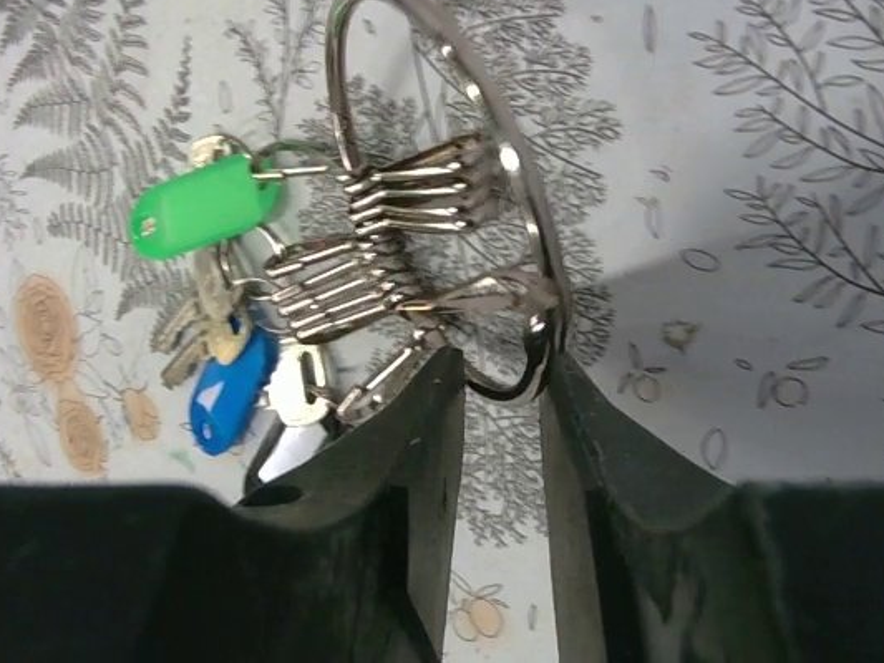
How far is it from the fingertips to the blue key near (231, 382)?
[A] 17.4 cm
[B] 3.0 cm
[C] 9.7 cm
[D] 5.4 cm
[C] 9.7 cm
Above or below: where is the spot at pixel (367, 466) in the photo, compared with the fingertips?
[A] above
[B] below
[B] below
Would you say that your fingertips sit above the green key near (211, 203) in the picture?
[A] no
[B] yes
[A] no
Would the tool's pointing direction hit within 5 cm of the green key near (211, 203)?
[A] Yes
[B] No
[B] No
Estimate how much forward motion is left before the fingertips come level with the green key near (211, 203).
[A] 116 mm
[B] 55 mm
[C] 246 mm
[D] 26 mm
[B] 55 mm
